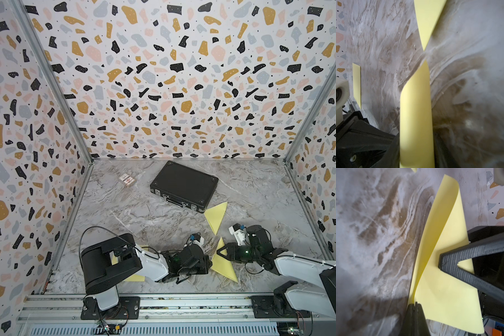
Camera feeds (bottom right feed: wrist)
What lateral offset separates the sheet at 445,298 from the gripper's fingertips? Answer: Right by 1.3 in
Tell me the along-axis distance from the gripper's tips to the sheet at 445,298. Answer: 0.4 in
